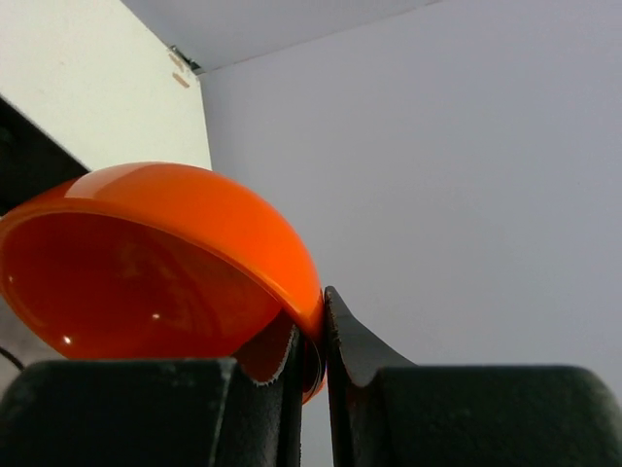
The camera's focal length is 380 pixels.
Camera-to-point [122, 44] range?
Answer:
around 29.3 cm
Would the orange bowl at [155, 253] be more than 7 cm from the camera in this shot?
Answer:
yes
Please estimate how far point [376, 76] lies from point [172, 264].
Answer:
around 36.7 cm
